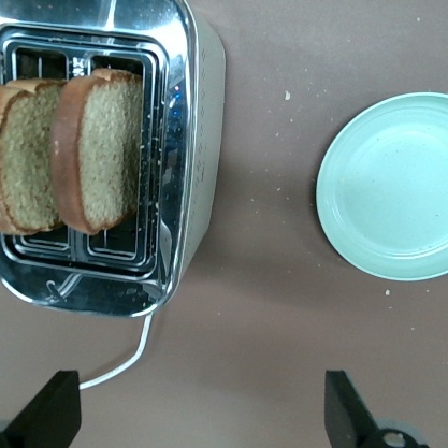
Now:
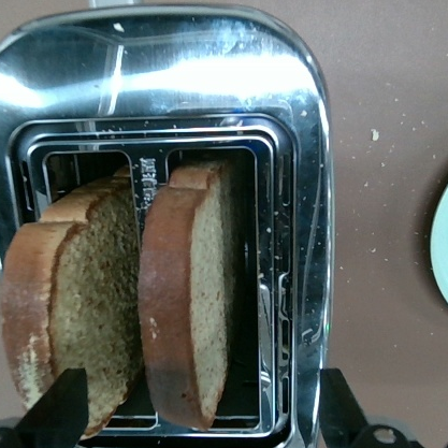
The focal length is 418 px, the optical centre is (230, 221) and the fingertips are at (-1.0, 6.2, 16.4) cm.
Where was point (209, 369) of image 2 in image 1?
[96, 195]
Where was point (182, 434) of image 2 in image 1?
[84, 260]
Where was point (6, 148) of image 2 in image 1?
out of view
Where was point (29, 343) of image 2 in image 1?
out of view
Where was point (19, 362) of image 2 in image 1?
out of view
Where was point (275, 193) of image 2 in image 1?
[155, 94]
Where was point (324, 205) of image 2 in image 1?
[184, 104]
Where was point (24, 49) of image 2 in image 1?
out of view
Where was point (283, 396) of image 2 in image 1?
[152, 241]
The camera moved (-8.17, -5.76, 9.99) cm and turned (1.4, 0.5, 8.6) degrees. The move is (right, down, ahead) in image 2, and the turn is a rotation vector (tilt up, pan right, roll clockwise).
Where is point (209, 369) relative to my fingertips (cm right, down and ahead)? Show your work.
Match in image 1: (96, 195)
Lens distortion: small
With the camera's turn undone = (96, 195) rotated by (-1.4, -0.5, -8.6) degrees = (90, 226)
Shift in y = 226 - 369 = -143 px
Pixels from centre = 226 - 221 = 5 px
Depth = (focal length × move down - pixels from centre × move ahead) / shift = (418 × (-5.76) - 5 × 9.99) / (-143) = (-2407.68 - 49.95) / (-143) = -2457.63 / (-143) = 17.2 cm
Right of the camera = (x - centre x) × depth / focal length = (209 - 230) × 17.2 / 418 = -0.9 cm
Down from the camera = (y - centre y) × depth / focal length = (369 - 221) × 17.2 / 418 = 6.1 cm
Offset = (right, down, depth) - fingertips = (-0.9, 6.1, 17.2) - (-1.0, 6.2, 16.4) = (0.1, -0.1, 0.8) cm
If I closed now, would that point be between the fingertips? maybe
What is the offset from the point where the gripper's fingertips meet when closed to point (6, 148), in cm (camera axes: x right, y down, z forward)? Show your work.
Match in image 1: out of view, so can't triangulate
Depth ≈ 17.2 cm
Right of the camera = (x - centre x) × depth / focal length = (6 - 230) × 17.2 / 418 = -9.2 cm
Down from the camera = (y - centre y) × depth / focal length = (148 - 221) × 17.2 / 418 = -3.0 cm
Offset = (right, down, depth) - fingertips = (-9.2, -3.0, 17.2) - (-1.0, 6.2, 16.4) = (-8.2, -9.2, 0.8) cm
If I closed now, would that point be between the fingertips? no
